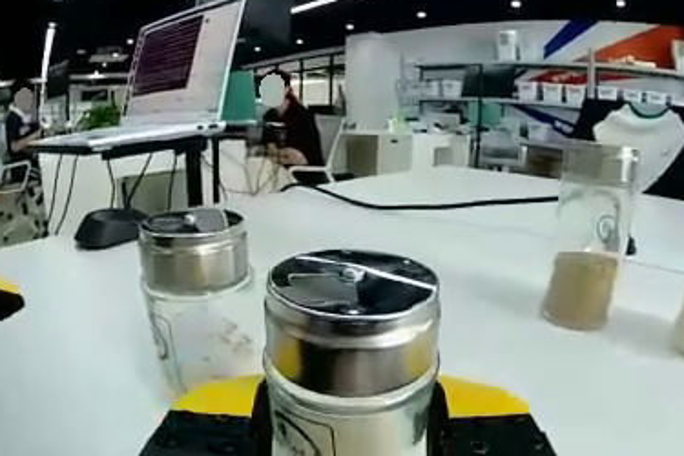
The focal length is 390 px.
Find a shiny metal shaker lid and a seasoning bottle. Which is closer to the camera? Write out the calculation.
Shiny metal shaker lid: at (351, 316), depth ≈ 7.9 cm
Seasoning bottle: at (595, 208), depth ≈ 20.1 cm
Depths: 7.9 < 20.1
Closer to the camera: shiny metal shaker lid
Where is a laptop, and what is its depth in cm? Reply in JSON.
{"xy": [181, 62], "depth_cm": 65.1}
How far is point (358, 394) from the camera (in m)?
0.080
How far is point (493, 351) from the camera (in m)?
0.203
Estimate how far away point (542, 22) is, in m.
4.469
